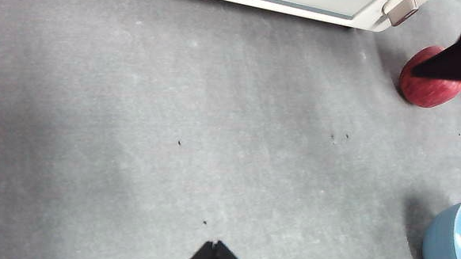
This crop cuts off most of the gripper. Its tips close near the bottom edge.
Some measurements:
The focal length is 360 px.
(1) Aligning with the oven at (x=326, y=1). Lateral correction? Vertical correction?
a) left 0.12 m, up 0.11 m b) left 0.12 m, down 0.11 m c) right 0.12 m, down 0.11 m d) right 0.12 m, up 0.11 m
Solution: d
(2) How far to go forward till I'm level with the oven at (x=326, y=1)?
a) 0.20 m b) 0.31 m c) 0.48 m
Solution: b
